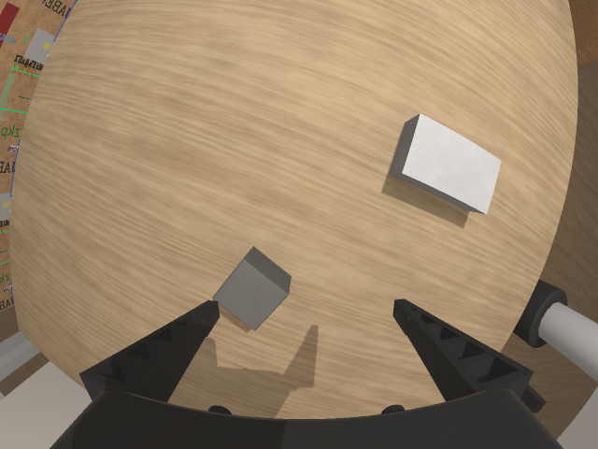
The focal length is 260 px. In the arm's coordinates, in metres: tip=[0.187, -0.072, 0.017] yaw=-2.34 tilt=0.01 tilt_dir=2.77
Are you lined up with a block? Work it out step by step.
Block: pixel (254, 289)
Where the gripper would land: (305, 250)
Error right in the image ≈ -0.038 m
Error up in the image ≈ -0.020 m
Image right, in the arm's axes = (cos(yaw), sin(yaw)) = (cos(-2.34), sin(-2.34)) = (-0.696, -0.718)
Image up, in the arm's axes = (-sin(yaw), cos(yaw)) = (0.718, -0.696)
Move = error right * image right + error up * image up = -0.038 * (-0.696, -0.718) + (-0.020) * (0.718, -0.696) = (0.012, 0.041) m
New position = tip + move = (0.187, -0.072) + (0.012, 0.041) = (0.199, -0.031) m
Distance to move = sqrt(0.012^2 + 0.041^2) = 0.043 m
Lined up (within 0.02 m)? 0.043 >= 0.02, so no
